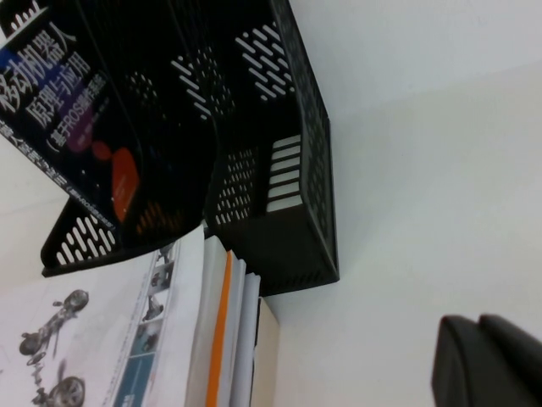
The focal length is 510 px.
1. Is the stand at pixel 291,212 more in the foreground than the spot at 187,19?
yes
2. Quick one: depth of the spot at 332,309 (mm)? No need to be exact. Leave out the unit.
433
3. does the spot at 351,44 exceed 1200mm in distance from the camera
no
